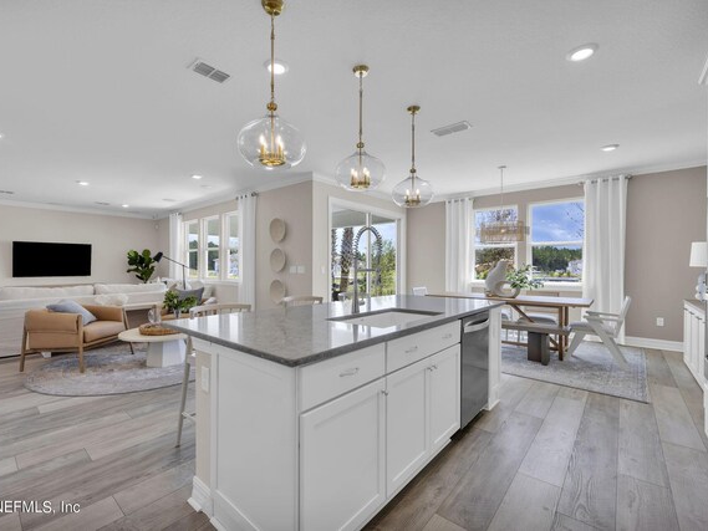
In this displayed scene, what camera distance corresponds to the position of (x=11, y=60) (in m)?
2.24

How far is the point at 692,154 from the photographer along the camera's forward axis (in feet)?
14.6

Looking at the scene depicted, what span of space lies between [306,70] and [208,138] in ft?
6.05

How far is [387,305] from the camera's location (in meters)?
2.72

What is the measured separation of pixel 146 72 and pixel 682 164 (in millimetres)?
6321

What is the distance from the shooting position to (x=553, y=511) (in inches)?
68.1

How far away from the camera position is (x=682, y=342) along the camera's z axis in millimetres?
4866

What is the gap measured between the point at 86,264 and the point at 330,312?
8195 millimetres

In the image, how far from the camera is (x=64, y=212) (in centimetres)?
757

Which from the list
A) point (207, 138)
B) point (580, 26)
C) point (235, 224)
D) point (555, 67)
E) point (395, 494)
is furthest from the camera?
point (235, 224)

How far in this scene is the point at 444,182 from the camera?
5795 mm

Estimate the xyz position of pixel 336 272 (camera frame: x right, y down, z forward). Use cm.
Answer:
(-31, 12, 576)

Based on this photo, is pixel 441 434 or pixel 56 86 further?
pixel 56 86

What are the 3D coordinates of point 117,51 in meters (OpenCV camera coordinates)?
(-1.53, -1.38, 2.18)

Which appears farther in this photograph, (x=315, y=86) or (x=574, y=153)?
(x=574, y=153)

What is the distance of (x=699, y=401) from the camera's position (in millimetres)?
3109

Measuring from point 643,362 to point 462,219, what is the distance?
3351mm

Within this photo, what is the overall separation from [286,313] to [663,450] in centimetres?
259

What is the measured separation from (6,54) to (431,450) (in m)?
3.64

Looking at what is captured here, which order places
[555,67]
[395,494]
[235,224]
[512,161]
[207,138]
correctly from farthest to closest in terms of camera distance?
[235,224]
[512,161]
[207,138]
[555,67]
[395,494]

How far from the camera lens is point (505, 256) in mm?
6329

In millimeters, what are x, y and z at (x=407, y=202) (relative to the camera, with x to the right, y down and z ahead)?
(464, -561, 3090)

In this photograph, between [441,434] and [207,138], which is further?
[207,138]
